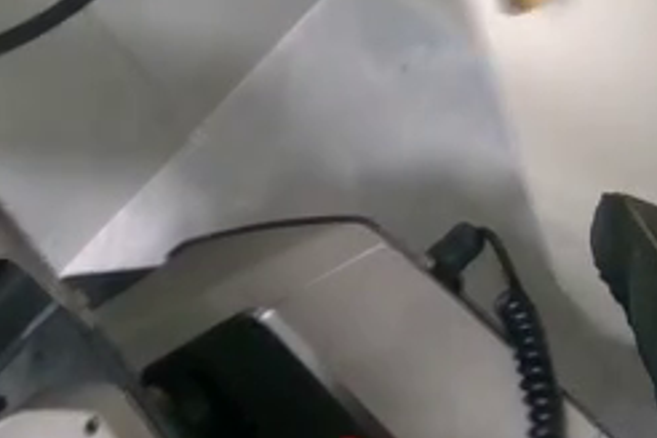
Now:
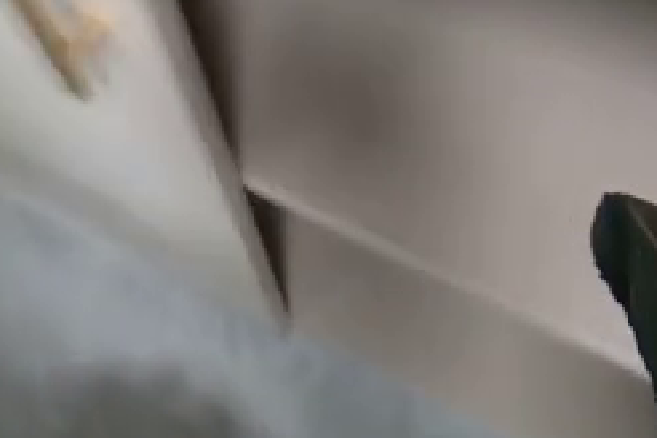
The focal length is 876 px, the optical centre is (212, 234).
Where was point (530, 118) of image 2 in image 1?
out of view
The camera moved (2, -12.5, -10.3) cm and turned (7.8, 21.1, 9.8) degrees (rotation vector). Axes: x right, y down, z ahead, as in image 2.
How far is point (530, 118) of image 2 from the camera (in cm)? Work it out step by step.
Match in image 1: out of view, so can't triangulate
Depth ≈ 52.8 cm
